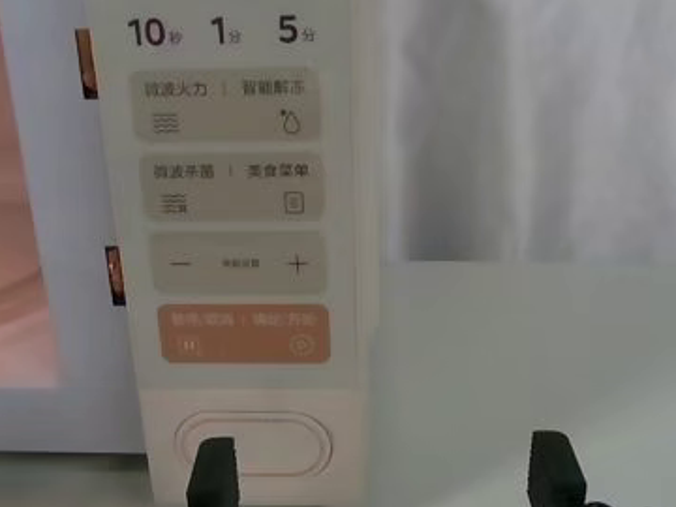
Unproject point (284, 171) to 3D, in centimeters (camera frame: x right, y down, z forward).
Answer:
(-1.7, -2.6, 23.3)

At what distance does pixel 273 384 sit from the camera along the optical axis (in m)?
0.265

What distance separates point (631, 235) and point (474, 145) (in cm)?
15.0

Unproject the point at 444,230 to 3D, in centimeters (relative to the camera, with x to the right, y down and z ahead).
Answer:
(8.7, -2.0, 60.5)

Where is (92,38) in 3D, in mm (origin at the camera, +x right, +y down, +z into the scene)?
(-74, -65, 220)

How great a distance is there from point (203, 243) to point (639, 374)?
25.8cm

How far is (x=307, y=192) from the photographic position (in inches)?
9.28

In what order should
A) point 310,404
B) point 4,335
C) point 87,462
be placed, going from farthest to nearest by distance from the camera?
point 87,462
point 4,335
point 310,404

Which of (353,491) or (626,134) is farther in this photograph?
(626,134)

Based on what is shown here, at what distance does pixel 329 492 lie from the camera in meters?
0.286

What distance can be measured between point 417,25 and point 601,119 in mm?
159

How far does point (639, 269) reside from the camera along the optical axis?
503 millimetres

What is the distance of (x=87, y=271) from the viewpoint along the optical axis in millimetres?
252

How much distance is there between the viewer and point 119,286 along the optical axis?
0.833 feet

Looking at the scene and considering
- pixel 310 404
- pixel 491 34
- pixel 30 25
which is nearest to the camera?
pixel 30 25

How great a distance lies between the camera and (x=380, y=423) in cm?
35.7

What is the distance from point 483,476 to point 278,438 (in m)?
0.100

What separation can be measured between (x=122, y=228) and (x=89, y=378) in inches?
2.42

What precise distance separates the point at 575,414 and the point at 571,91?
0.286 m

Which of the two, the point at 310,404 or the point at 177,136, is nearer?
the point at 177,136

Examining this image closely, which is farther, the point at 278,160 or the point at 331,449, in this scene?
the point at 331,449

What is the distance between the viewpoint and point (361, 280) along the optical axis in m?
0.256

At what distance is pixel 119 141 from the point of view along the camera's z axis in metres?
0.232
